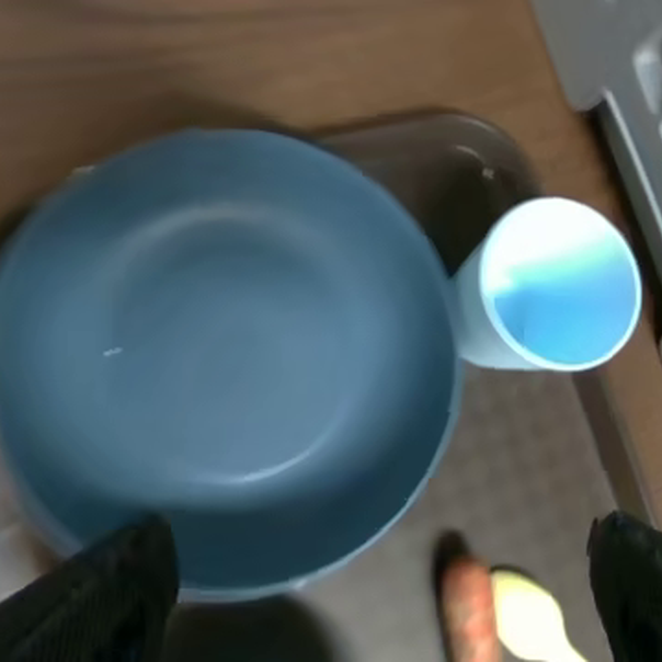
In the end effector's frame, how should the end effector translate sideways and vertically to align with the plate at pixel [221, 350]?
8.0 centimetres left and 6.8 centimetres down
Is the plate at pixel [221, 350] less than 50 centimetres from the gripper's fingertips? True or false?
True
